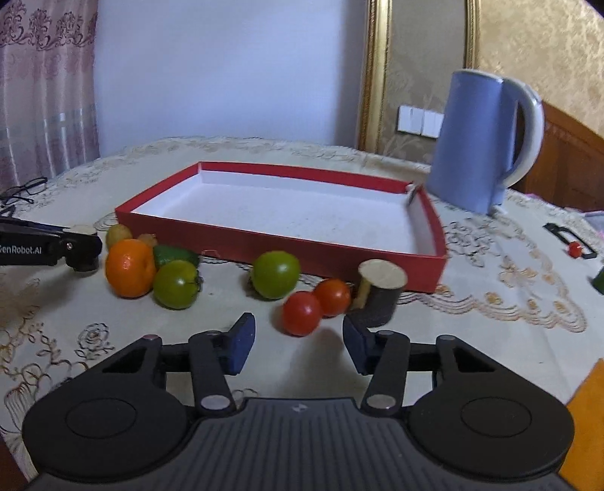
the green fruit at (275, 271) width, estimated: 0.033 m
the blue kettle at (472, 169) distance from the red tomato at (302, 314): 0.380 m
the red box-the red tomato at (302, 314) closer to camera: the red tomato
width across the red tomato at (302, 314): 0.025 m
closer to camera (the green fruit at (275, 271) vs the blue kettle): the green fruit
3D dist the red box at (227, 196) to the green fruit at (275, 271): 0.211 m
